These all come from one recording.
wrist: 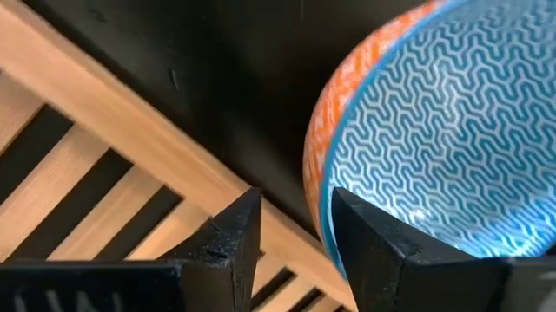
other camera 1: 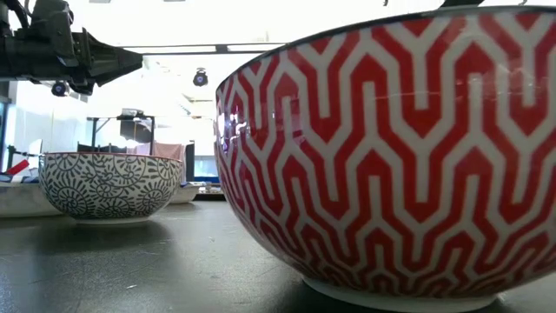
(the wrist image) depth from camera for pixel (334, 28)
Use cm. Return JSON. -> {"result_cm": 12.5}
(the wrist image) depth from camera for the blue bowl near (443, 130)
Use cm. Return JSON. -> {"result_cm": 13.4}
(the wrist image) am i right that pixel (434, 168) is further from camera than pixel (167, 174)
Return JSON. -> {"result": true}
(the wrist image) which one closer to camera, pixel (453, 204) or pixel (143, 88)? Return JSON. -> {"result": "pixel (143, 88)"}
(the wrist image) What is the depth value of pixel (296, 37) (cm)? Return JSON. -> {"result_cm": 12.2}
